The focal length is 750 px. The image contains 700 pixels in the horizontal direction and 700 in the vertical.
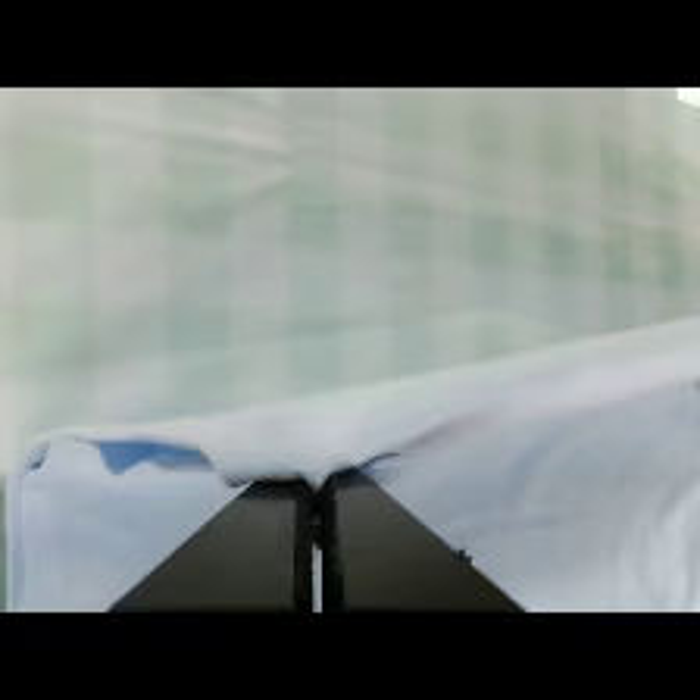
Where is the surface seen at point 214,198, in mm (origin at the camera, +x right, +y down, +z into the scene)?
(-62, -91, 416)

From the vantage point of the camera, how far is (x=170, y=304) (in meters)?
0.40

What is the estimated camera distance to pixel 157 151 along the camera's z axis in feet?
1.31

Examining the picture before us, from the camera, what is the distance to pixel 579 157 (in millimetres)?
607

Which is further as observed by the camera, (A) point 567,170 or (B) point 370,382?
(A) point 567,170

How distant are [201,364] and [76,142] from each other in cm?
12.9

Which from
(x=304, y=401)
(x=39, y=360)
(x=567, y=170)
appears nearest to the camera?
(x=39, y=360)

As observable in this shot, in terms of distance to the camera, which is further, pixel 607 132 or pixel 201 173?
pixel 607 132

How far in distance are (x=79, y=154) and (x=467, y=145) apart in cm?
27.9

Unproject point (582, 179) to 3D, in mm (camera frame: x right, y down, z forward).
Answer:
(208, -148, 608)

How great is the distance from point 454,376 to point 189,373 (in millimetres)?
193

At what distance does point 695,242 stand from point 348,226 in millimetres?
401

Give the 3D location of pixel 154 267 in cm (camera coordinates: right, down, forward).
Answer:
(-9.0, -5.0, 39.3)

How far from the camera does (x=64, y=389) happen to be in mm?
361

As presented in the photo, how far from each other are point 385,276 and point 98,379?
0.20 meters

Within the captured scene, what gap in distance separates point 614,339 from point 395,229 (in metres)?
0.23

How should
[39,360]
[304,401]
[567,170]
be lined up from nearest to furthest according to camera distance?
[39,360], [304,401], [567,170]

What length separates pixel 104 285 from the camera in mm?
377

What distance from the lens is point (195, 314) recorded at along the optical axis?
0.40 m

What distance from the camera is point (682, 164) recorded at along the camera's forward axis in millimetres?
693

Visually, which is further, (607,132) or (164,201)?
(607,132)

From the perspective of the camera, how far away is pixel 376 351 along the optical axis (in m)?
0.47

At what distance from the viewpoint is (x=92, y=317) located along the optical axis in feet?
1.22
